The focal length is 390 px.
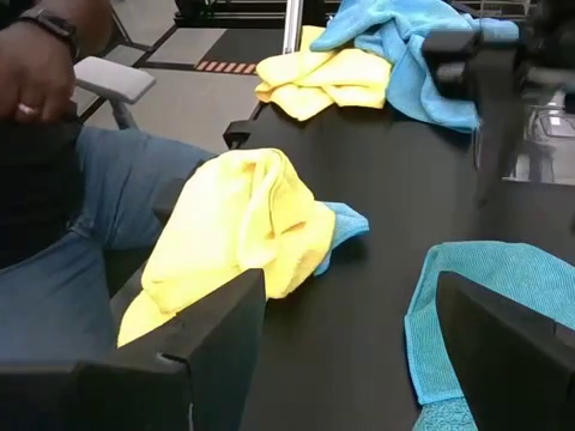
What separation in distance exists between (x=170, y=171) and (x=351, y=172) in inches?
17.08

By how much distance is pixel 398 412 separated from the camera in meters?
0.288

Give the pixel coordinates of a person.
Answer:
(30, 180)

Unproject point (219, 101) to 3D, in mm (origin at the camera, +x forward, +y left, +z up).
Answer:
(2034, 345, 591)

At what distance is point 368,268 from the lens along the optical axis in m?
0.367

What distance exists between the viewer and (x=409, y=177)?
1.387ft

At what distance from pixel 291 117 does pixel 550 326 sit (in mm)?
485

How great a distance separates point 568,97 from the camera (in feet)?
0.691

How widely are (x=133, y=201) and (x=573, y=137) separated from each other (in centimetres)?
70.0

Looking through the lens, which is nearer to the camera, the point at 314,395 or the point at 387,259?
the point at 314,395

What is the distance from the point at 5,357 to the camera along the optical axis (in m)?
0.583

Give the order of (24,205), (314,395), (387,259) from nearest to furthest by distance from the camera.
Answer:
(314,395)
(387,259)
(24,205)

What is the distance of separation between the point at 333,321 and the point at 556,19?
0.880 feet

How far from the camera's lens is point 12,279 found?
62.7 cm

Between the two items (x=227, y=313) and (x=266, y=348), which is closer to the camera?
(x=227, y=313)

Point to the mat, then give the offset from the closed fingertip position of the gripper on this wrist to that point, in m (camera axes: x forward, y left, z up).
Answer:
(351, 298), offset (0.245, -0.040, -0.058)

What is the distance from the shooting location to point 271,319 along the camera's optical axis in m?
0.358

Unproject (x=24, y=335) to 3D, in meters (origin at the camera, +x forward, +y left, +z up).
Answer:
(0.607, 0.392, -0.180)

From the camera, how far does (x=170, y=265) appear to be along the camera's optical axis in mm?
319
